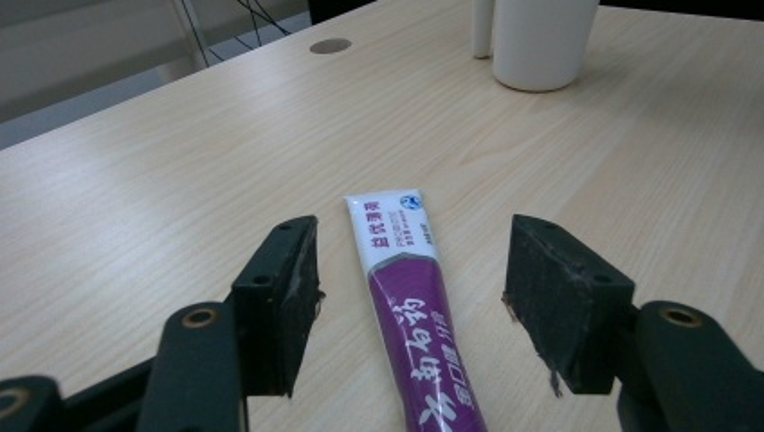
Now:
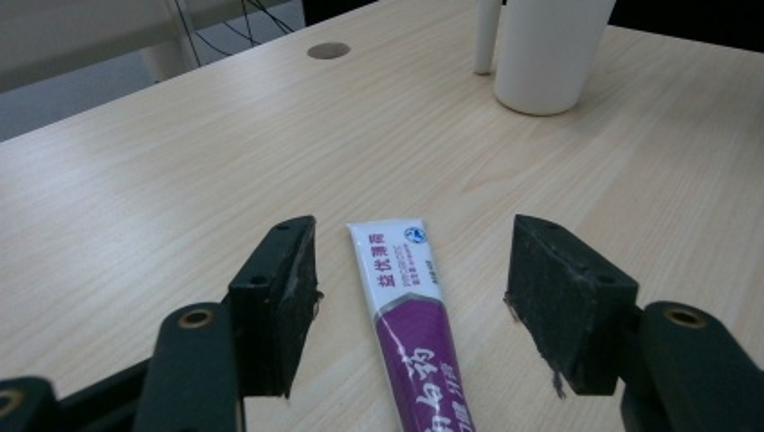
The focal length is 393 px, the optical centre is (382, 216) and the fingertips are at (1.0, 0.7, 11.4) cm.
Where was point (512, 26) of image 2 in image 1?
[507, 12]
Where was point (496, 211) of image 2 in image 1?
[493, 180]
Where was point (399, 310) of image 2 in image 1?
[392, 269]
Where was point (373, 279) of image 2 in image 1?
[367, 242]
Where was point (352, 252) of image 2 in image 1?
[348, 222]
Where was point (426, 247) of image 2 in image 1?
[421, 212]
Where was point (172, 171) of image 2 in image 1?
[176, 160]
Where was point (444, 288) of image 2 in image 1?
[439, 251]
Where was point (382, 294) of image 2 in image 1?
[376, 254]
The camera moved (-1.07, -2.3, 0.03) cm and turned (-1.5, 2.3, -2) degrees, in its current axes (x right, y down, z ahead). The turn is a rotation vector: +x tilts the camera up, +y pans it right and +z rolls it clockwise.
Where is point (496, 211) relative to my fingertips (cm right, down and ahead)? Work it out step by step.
In image 1: (493, 180)
Lens distortion: small
Without the rotation = (493, 180) rotated by (1.5, -2.3, 2) degrees = (478, 174)
Parallax in y = 174 - 211 = -37 px
Pixels from centre = 174 - 216 = -42 px
Depth = (focal length * move down - pixels from centre * move ahead) / parallax = (393 * (-2.3) - (-42) * 0.03) / (-37) = (-903.9 - (-1.26)) / (-37) = -902.64 / (-37) = 24.4 cm
Right of the camera = (x - centre x) * depth / focal length = (496 - 382) * 24.4 / 393 = 7.1 cm
Down from the camera = (y - centre y) * depth / focal length = (211 - 216) * 24.4 / 393 = -0.3 cm
Offset = (right, down, depth) - fingertips = (7.1, -0.3, 24.4) - (1.0, 0.7, 11.4) = (6.1, -1.0, 13.0) cm
Between the fingers? no
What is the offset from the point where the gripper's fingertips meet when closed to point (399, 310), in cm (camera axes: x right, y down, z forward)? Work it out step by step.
In image 1: (392, 269)
Lens distortion: small
Without the rotation = (392, 269) rotated by (1.5, -2.3, 2) degrees = (375, 259)
Parallax in y = 259 - 310 = -51 px
Pixels from centre = 259 - 216 = 43 px
Depth = (focal length * move down - pixels from centre * move ahead) / parallax = (393 * (-2.3) - 43 * 0.03) / (-51) = (-903.9 - 1.29) / (-51) = -905.19 / (-51) = 17.7 cm
Right of the camera = (x - centre x) * depth / focal length = (399 - 382) * 17.7 / 393 = 0.8 cm
Down from the camera = (y - centre y) * depth / focal length = (310 - 216) * 17.7 / 393 = 4.2 cm
Offset = (right, down, depth) - fingertips = (0.8, 4.2, 17.7) - (1.0, 0.7, 11.4) = (-0.2, 3.5, 6.3) cm
Between the fingers? no
